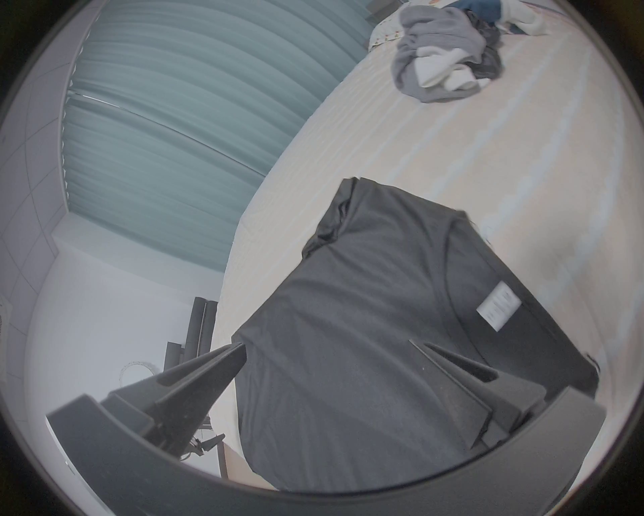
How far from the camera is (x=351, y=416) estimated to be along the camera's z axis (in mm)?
150

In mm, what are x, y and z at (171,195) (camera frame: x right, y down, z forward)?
(-1526, -641, 1355)

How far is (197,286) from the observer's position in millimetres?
2038

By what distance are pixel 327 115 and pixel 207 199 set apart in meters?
1.478

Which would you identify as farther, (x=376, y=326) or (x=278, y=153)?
(x=278, y=153)

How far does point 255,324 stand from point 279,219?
315mm

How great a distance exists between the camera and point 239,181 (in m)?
1.443

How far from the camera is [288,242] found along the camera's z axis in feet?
1.364

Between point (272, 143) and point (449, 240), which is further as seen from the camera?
point (272, 143)

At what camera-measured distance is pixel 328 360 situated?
20.4 centimetres

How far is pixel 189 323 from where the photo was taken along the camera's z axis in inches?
70.37

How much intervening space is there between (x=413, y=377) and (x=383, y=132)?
1.237ft

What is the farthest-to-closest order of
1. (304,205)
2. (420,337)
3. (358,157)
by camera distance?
(304,205), (358,157), (420,337)

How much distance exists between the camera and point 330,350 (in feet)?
0.684

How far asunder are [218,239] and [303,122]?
1600mm

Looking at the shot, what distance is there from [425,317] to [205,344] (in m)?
2.455

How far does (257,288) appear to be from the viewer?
475mm

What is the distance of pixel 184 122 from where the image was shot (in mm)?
919

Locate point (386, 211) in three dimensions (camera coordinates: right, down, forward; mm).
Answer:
(83, -60, 212)

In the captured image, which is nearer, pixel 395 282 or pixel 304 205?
pixel 395 282

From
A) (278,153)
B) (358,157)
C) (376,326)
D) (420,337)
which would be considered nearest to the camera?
(420,337)

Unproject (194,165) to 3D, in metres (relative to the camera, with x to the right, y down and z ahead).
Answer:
(-1.135, -0.824, 1.219)

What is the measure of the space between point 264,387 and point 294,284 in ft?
0.724
